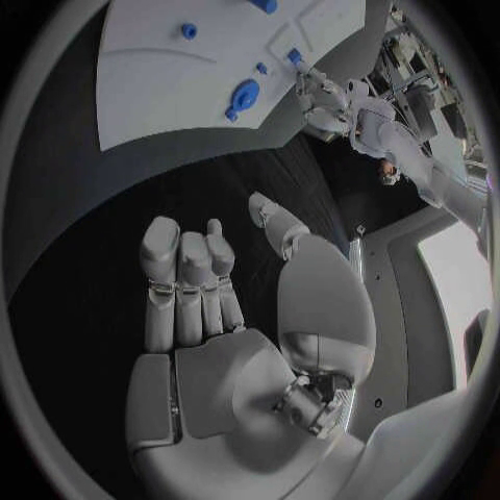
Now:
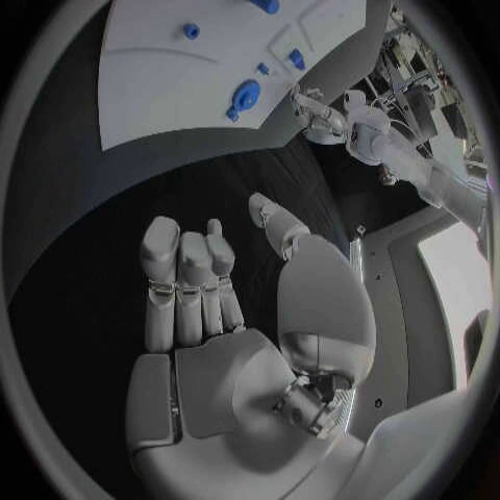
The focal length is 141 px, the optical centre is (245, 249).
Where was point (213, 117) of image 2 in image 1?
[212, 117]
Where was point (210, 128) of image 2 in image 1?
[210, 128]
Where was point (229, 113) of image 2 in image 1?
[228, 112]
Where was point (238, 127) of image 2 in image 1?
[237, 127]
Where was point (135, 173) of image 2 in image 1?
[135, 173]
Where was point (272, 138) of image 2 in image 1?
[271, 138]
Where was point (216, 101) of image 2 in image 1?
[215, 101]
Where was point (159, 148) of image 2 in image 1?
[159, 148]
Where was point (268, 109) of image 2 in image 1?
[267, 109]
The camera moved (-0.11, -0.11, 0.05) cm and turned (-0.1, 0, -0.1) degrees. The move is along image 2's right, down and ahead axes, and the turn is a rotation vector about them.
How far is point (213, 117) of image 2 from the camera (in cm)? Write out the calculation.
Match in image 1: (212, 117)
Lens distortion: too large to triangulate
Depth ≈ 21.9 cm
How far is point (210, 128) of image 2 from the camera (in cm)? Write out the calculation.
Match in image 1: (210, 128)
Lens distortion: too large to triangulate
Depth ≈ 25.1 cm
